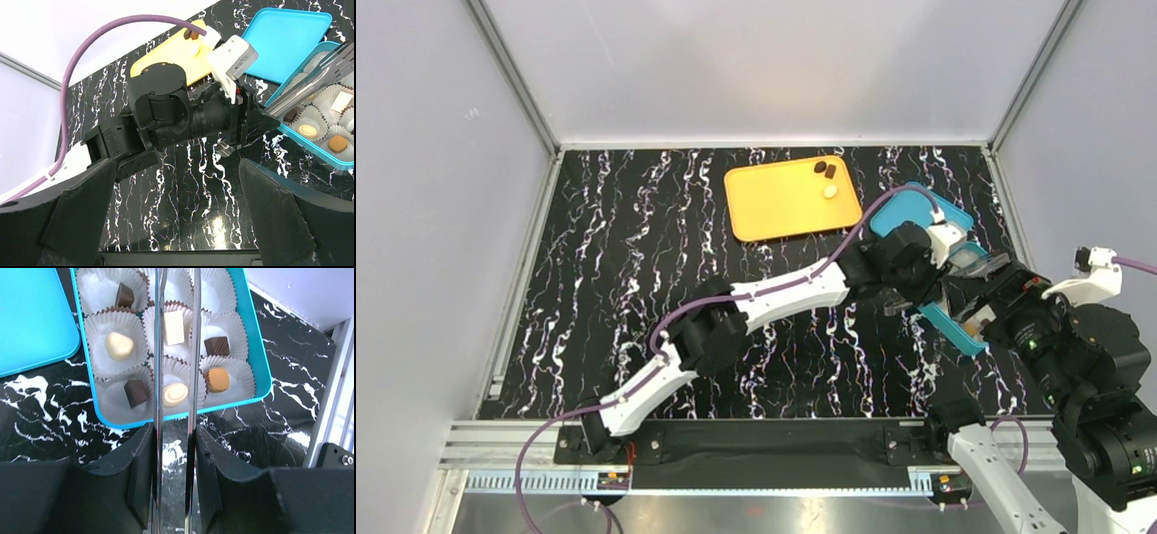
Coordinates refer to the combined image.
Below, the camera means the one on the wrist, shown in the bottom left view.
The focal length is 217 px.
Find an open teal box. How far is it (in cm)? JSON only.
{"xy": [261, 357], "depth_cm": 24.2}
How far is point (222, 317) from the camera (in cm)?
27.1
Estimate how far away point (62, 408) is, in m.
0.231
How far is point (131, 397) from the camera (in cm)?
23.2
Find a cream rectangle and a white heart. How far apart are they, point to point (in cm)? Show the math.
Cream rectangle: at (175, 327), depth ≈ 25.0 cm
White heart: at (119, 344), depth ≈ 23.6 cm
Gap across the image ≈ 6.6 cm
Depth gap = 25.0 - 23.6 = 1.4 cm
Straight-line distance = √(gap across the image² + depth gap²) = √(6.6² + 1.4²) = 6.7 cm
